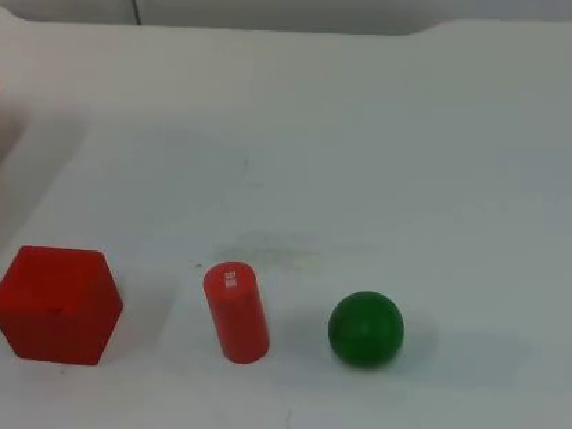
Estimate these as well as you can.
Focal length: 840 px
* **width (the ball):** 4 centimeters
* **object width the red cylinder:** 3 centimeters
